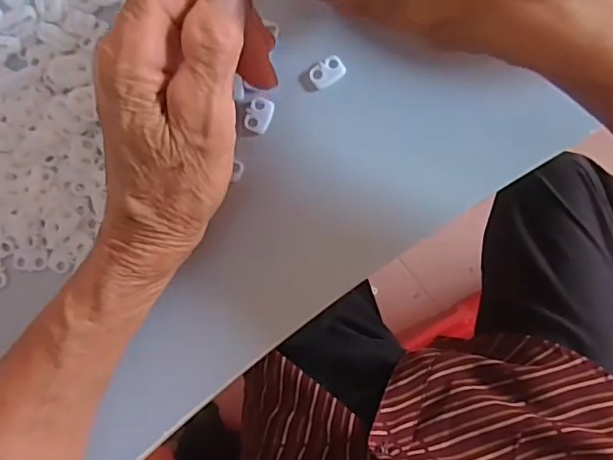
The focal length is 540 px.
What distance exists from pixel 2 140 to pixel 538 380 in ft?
1.30

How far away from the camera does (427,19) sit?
20.6 centimetres

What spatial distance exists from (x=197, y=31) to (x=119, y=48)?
0.03 meters

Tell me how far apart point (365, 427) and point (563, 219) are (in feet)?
0.88

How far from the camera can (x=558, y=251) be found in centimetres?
47.5

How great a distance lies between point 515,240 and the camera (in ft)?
1.64

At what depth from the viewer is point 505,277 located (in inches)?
19.37

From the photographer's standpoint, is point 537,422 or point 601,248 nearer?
point 537,422

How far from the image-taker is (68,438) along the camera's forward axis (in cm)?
25.7

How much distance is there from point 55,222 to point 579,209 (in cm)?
43.2

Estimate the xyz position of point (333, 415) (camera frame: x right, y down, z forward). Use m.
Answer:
(0.024, 0.155, 0.432)

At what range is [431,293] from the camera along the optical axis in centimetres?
94.7

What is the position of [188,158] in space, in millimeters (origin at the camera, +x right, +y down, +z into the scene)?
(-45, -26, 224)

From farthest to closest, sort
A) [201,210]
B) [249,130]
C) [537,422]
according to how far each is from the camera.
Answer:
[537,422]
[249,130]
[201,210]

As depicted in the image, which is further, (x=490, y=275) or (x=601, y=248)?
(x=490, y=275)

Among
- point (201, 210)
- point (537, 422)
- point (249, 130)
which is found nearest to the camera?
point (201, 210)

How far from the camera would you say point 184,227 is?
0.778 ft

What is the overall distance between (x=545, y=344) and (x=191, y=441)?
73.3 cm

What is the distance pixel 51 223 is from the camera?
0.974 feet

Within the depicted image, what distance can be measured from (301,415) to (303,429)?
0.56 inches

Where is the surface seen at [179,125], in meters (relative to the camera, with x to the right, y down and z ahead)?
(-0.047, -0.038, 0.220)

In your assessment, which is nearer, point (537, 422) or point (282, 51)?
point (282, 51)

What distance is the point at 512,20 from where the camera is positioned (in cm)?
19.2
